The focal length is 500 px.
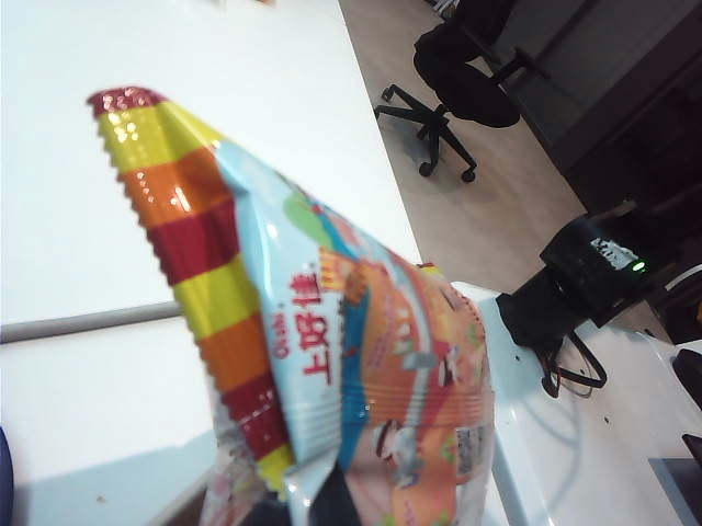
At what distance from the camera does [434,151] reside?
2599 millimetres

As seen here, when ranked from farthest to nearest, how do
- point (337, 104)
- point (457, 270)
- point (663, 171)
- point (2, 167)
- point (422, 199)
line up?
point (663, 171) > point (422, 199) > point (457, 270) > point (337, 104) > point (2, 167)

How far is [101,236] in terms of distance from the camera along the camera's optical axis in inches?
11.08

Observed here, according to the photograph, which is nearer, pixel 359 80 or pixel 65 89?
pixel 65 89

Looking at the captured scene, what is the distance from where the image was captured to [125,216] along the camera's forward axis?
30.0cm

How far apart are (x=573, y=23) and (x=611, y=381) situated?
3.874 meters

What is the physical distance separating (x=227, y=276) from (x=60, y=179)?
10.38 inches

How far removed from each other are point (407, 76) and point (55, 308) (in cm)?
322.0

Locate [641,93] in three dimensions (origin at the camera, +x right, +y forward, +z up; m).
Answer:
(1.916, 3.415, 1.167)

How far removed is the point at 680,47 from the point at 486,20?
1502 millimetres

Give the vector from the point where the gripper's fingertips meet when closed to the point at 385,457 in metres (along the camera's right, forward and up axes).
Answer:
(0.014, 0.004, 0.000)

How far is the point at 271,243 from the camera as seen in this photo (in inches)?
3.26

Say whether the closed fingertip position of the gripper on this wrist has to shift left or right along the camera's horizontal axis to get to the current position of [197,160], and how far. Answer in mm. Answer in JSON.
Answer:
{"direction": "left", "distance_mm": 18}

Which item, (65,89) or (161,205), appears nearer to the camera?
(161,205)

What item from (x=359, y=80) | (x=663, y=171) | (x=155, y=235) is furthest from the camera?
(x=663, y=171)

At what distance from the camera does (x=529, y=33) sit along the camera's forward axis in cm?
387.5

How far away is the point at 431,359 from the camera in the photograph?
0.111 meters

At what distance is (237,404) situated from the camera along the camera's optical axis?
3.15 inches

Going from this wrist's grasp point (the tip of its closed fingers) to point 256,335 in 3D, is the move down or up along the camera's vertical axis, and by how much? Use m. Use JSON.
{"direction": "up", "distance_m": 0.026}

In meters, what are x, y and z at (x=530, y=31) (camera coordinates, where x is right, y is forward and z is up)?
(1.314, 3.872, 1.806)

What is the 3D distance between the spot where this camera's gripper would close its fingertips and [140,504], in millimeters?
156

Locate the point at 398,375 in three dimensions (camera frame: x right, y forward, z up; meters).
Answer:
(0.008, 0.102, -0.023)

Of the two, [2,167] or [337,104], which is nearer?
[2,167]

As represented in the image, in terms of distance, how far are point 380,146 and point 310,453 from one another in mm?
511

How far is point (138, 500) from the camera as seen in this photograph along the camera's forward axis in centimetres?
21.1

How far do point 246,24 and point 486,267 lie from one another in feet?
6.016

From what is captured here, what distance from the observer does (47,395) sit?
217 mm
